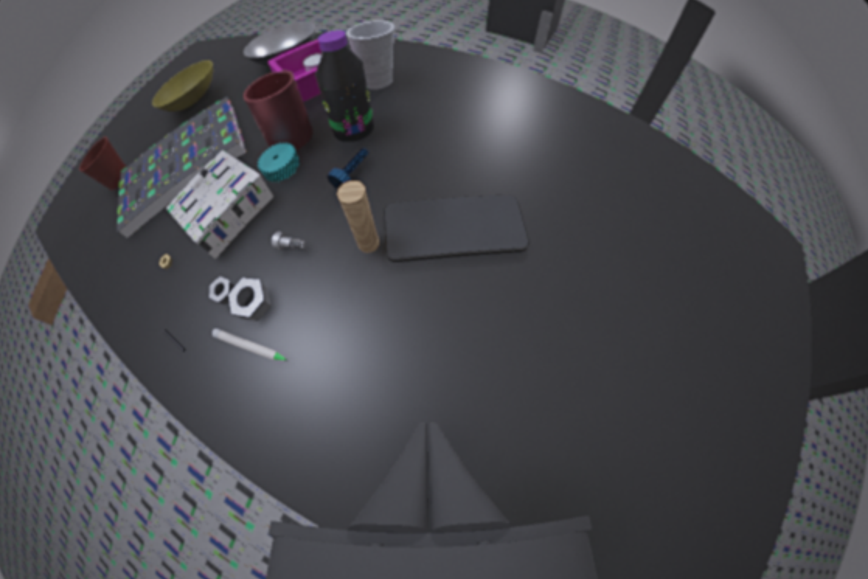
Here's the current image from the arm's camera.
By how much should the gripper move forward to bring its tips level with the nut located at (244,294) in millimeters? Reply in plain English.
Counting only the direction the gripper points, the nut located at (244,294) is ahead of the jaw tips by 193 millimeters.
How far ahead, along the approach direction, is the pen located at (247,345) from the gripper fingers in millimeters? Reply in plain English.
In the gripper's forward direction, the gap from the tips to the pen located at (247,345) measures 147 millimeters.
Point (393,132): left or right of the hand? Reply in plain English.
With the gripper as reference, point (393,132) sits to the left.
